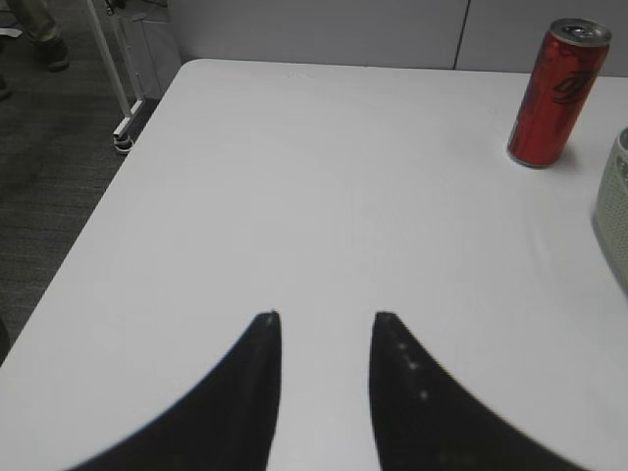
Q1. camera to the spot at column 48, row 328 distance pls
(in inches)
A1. 15.8

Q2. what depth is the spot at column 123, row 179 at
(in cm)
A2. 53.3

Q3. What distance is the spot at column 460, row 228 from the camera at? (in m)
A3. 0.476

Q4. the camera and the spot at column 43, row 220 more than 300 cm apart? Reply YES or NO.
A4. NO

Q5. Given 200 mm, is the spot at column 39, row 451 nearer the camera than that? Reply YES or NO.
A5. NO

